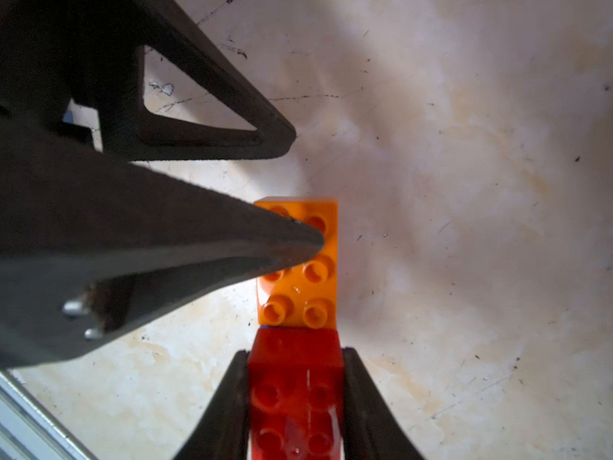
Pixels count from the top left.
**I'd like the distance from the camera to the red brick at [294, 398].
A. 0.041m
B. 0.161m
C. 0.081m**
C

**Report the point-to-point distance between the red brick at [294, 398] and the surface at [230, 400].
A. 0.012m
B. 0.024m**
B

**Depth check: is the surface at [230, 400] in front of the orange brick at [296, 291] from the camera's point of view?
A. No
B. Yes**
B

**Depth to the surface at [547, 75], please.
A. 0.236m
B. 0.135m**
B

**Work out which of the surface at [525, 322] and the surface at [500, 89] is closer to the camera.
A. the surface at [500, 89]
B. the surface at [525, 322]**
A

